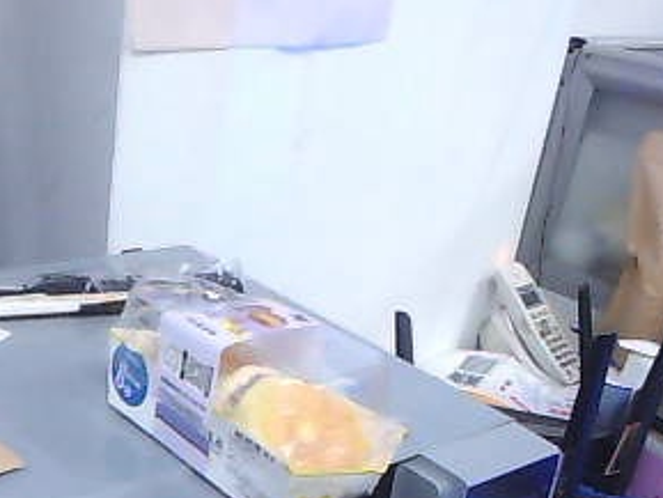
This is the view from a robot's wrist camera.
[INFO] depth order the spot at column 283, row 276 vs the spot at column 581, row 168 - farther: spot at column 581, row 168
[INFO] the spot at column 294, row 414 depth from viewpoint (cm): 42.2
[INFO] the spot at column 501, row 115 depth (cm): 115.2
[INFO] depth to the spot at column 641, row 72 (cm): 132.6
